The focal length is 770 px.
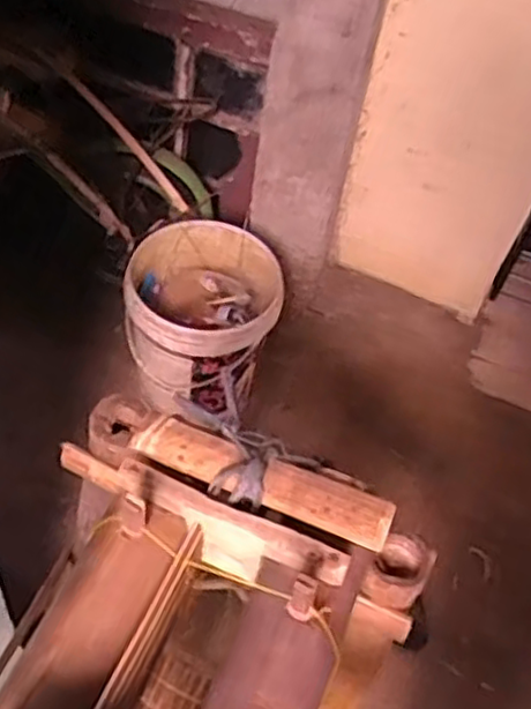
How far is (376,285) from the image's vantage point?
6.515ft

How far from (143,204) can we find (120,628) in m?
1.395

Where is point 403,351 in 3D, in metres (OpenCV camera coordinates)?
(0.331, -0.008, 1.897)

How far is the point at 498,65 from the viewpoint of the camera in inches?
57.10

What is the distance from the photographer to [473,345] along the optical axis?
1.941m

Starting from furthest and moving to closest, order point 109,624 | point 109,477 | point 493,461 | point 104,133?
point 493,461 → point 104,133 → point 109,477 → point 109,624

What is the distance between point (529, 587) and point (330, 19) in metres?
1.179

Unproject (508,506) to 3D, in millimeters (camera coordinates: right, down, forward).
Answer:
(525, 329, 1741)

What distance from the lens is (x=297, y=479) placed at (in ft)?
2.008

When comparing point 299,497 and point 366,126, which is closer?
point 299,497

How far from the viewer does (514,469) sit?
178.6cm

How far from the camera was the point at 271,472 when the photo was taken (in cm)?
61.3

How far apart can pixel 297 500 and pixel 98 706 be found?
203 mm

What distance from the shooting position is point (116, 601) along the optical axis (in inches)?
22.05

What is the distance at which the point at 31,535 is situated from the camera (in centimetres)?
187.4

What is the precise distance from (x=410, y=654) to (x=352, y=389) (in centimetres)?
59.3

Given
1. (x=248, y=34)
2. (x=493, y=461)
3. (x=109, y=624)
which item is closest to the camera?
(x=109, y=624)

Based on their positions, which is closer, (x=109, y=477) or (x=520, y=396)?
(x=109, y=477)

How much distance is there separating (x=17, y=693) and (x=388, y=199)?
4.837 feet

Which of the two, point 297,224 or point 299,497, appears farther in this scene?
point 297,224

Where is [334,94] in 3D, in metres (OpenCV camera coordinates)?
(0.125, -0.479, 1.411)

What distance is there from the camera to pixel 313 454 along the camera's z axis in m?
1.780

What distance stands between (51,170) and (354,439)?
920 mm
